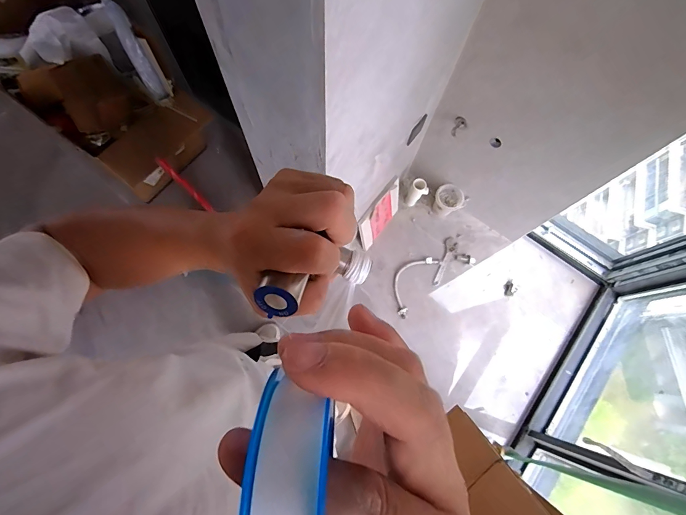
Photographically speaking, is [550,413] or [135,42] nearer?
[135,42]

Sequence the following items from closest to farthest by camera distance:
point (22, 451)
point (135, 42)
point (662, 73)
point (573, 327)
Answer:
point (22, 451)
point (662, 73)
point (135, 42)
point (573, 327)

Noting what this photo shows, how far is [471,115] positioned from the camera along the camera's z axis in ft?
4.167

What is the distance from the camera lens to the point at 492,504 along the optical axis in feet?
2.985

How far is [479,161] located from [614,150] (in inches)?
18.26

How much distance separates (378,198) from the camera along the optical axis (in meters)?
1.404

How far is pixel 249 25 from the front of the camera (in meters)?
0.507

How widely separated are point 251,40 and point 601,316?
1.706 meters

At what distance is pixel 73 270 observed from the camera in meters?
0.312

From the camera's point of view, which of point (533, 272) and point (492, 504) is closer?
point (492, 504)

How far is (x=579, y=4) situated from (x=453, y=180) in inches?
30.19

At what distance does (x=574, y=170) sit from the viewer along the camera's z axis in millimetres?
1157

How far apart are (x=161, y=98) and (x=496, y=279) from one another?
157.8 cm

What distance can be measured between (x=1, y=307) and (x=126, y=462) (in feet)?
0.467

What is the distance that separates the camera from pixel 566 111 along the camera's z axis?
1068 millimetres

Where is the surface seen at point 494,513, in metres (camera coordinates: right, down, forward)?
(0.385, 0.649, 0.896)

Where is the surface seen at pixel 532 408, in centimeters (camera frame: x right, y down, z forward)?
(77.7, 61.6, 145.0)

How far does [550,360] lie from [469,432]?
653mm

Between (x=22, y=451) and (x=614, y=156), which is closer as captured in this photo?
(x=22, y=451)

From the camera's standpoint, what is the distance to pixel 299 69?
50.2cm

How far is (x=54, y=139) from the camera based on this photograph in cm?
160.7

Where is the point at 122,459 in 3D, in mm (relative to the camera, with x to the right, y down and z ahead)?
(-135, 124, 215)

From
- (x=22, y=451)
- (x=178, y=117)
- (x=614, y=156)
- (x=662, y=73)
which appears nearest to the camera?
(x=22, y=451)
